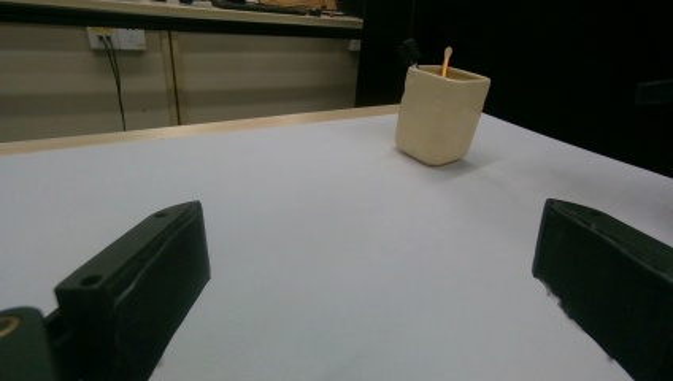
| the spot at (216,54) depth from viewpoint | 56.7 inches. |
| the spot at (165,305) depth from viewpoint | 2.8 inches. |
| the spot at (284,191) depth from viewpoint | 13.6 inches. |
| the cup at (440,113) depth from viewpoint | 15.8 inches. |
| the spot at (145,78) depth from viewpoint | 51.7 inches. |
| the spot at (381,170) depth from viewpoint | 16.3 inches. |
